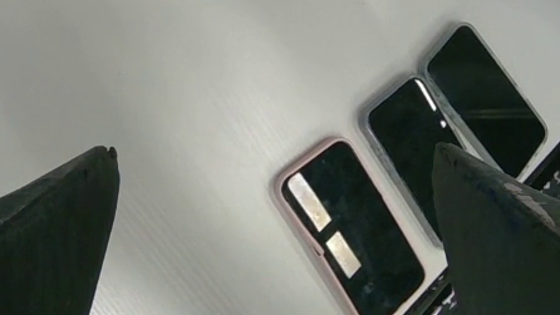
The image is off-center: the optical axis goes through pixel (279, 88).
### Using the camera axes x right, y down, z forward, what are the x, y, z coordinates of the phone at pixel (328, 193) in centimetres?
(3.8, 8.3, 42.9)

